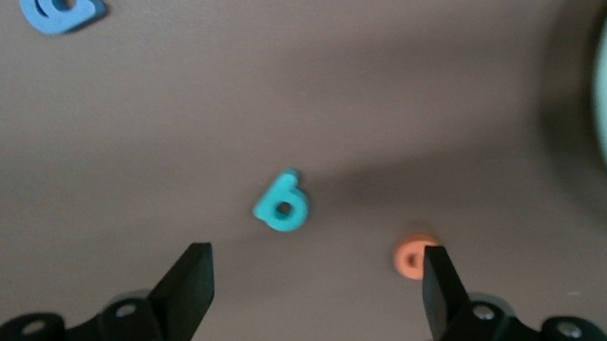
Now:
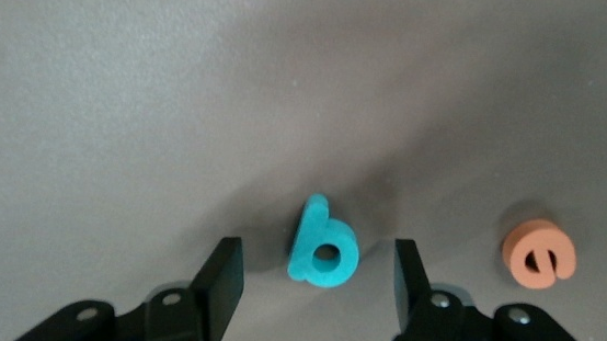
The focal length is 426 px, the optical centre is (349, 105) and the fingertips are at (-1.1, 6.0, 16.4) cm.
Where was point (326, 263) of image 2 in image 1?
[281, 214]
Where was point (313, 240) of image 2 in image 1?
[278, 197]
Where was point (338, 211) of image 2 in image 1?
[303, 184]
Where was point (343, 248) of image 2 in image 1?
[297, 208]
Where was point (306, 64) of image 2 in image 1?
[314, 84]
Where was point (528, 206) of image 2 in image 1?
[422, 223]
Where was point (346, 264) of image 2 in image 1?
[296, 220]
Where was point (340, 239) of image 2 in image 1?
[297, 202]
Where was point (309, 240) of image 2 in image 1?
[275, 196]
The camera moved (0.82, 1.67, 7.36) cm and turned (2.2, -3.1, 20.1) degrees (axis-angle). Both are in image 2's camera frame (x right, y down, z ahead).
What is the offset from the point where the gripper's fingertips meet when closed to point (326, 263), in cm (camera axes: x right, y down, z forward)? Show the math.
Same point in image 1: (281, 214)
Lens distortion: small
With the camera's turn undone = (281, 214) rotated by (-2.2, 3.1, -20.1) degrees = (348, 244)
Shift in x = 348 - 326 = 22 px
Pixels from centre = 348 - 349 = -1 px
Depth = (focal length * move right - pixels from centre * move ahead) / shift = (426 * 0.82 - (-1) * 7.36) / 22 = (349.32 - (-7.36)) / 22 = 356.68 / 22 = 16.2 cm
Right of the camera = (x - centre x) * depth / focal length = (326 - 349) * 16.2 / 426 = -0.9 cm
Down from the camera = (y - centre y) * depth / focal length = (263 - 105) * 16.2 / 426 = 6.0 cm
Offset = (right, down, depth) - fingertips = (-0.9, 6.0, 16.2) - (-1.1, 6.0, 16.4) = (0.2, 0.0, -0.2) cm
Would closing now pinch that exact spot? yes
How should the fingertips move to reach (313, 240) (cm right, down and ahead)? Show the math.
Same point in image 1: (278, 197)
Lens distortion: small
With the camera's turn undone = (278, 197) rotated by (-2.2, 3.1, -20.1) degrees = (339, 228)
Shift in x = 339 - 313 = 26 px
Pixels from centre = 339 - 349 = -10 px
Depth = (focal length * move right - pixels from centre * move ahead) / shift = (426 * 0.82 - (-10) * 7.36) / 26 = (349.32 - (-73.6)) / 26 = 422.92 / 26 = 16.3 cm
Right of the camera = (x - centre x) * depth / focal length = (313 - 349) * 16.3 / 426 = -1.4 cm
Down from the camera = (y - centre y) * depth / focal length = (240 - 105) * 16.3 / 426 = 5.2 cm
Offset = (right, down, depth) - fingertips = (-1.4, 5.2, 16.3) - (-1.1, 6.0, 16.4) = (-0.3, -0.8, -0.1) cm
Would closing now pinch that exact spot? yes
